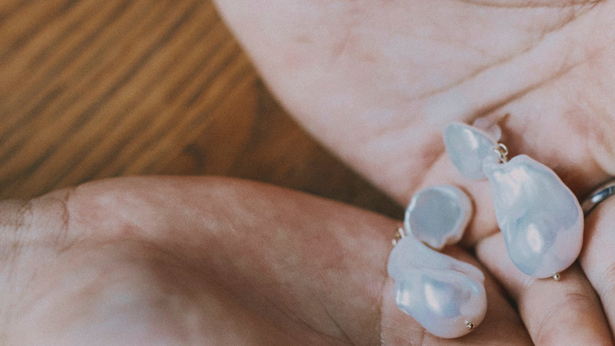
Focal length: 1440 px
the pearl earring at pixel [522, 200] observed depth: 23.8 centimetres
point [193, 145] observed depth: 28.6 centimetres
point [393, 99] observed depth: 27.3 centimetres
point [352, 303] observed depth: 24.3 centimetres
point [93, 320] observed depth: 20.5 centimetres
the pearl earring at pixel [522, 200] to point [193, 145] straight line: 8.0 centimetres
